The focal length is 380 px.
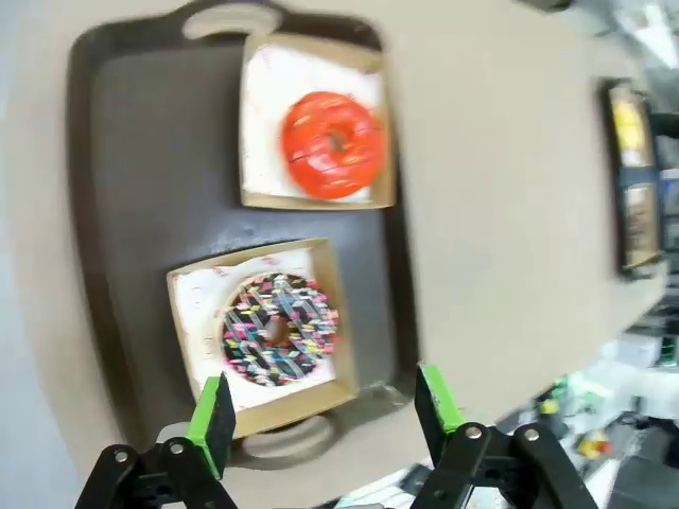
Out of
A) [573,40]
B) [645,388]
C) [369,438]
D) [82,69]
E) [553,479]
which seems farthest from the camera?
[645,388]

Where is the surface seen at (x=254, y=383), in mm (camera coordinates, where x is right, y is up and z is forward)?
(-65, -99, 301)

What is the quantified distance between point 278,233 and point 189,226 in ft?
0.255

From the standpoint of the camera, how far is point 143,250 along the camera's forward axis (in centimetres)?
28.9

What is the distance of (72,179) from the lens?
0.819ft

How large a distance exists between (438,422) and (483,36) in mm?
503

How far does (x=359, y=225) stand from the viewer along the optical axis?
0.364 meters

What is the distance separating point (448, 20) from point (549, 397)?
738 millimetres

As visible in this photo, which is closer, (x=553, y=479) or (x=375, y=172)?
(x=553, y=479)

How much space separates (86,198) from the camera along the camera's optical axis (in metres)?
0.265

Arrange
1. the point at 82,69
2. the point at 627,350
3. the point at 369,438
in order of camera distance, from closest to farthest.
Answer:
the point at 82,69, the point at 369,438, the point at 627,350

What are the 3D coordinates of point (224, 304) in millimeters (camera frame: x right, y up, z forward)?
(-88, -35, 303)

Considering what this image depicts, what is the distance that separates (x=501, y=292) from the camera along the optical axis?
0.456 m

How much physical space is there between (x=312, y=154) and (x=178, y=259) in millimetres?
139

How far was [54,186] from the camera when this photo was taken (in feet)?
0.837

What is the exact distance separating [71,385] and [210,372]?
0.419 ft

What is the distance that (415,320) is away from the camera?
369mm

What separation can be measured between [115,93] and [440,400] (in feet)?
1.074

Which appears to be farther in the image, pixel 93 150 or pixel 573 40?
pixel 573 40

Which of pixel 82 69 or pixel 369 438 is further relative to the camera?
pixel 369 438

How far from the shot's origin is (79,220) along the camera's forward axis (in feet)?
0.843

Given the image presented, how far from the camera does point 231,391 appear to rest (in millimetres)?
317

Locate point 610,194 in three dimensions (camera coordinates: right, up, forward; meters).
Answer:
(0.513, 0.125, 0.575)
